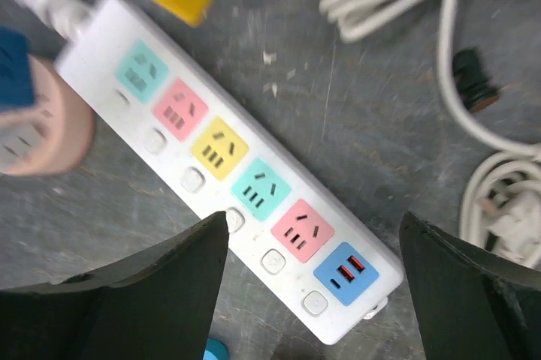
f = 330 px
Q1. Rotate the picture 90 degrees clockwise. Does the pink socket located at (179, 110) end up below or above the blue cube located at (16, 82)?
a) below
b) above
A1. a

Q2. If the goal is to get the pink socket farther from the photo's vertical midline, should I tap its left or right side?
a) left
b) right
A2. b

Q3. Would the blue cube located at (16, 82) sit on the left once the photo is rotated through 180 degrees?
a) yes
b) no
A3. b

